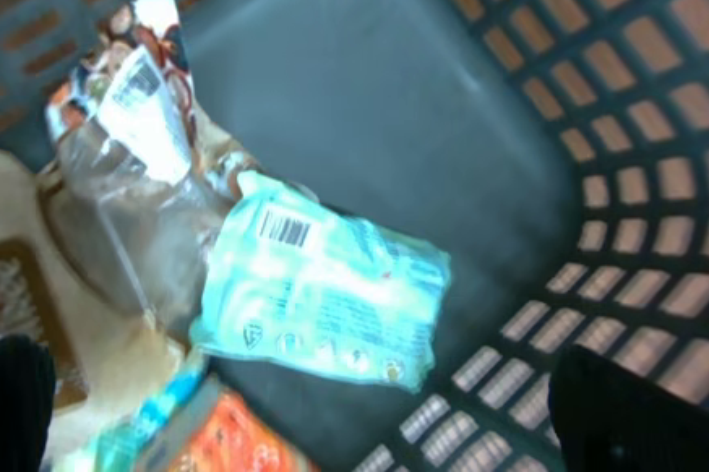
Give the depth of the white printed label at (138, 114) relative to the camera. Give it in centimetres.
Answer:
approximately 22.3cm
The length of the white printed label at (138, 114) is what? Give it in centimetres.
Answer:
approximately 5.1cm
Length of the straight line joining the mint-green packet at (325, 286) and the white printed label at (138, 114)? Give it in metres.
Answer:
approximately 0.112m
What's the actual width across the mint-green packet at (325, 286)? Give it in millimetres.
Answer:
approximately 72mm
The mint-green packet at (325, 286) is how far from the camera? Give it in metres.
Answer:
approximately 0.242m
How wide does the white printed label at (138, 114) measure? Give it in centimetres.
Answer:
approximately 2.9cm
